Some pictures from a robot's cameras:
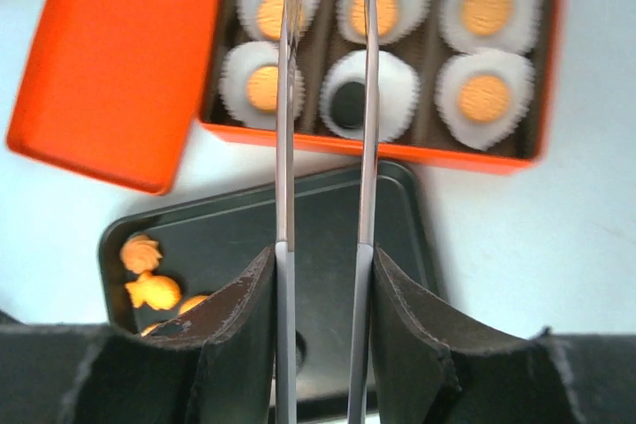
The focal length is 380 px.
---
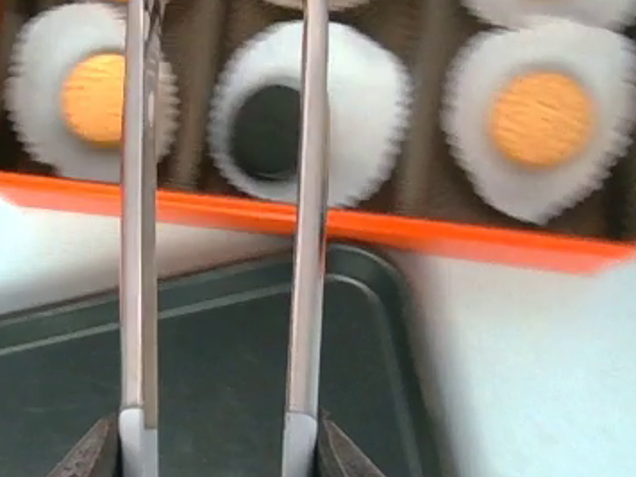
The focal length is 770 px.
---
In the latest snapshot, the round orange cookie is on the right.
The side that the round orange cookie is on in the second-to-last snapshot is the right.
